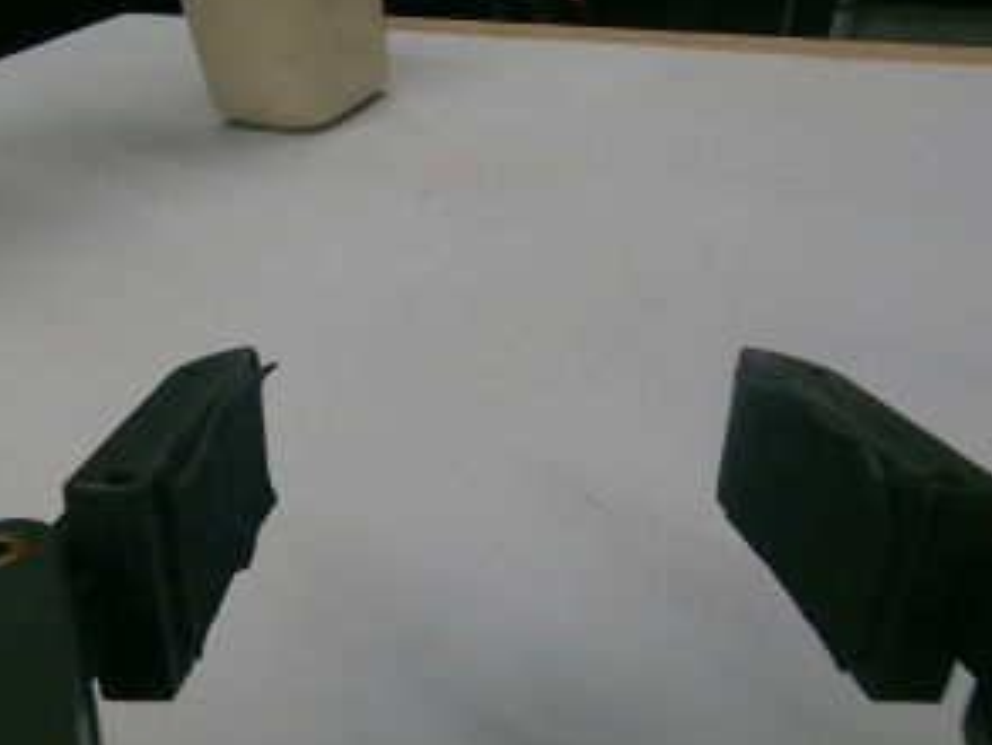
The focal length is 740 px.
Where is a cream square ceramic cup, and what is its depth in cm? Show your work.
Pixel: (286, 52)
Edge pixels: (198, 52), (387, 52)
Apparent size = 387 - 198 = 189 px
True size ≈ 9.6 cm
Distance = focal length · true size / apparent size = 740 · 9.6 / 189 = 37.6 cm
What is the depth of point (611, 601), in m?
0.151
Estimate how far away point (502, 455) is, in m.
0.186
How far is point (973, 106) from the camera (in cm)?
30.7
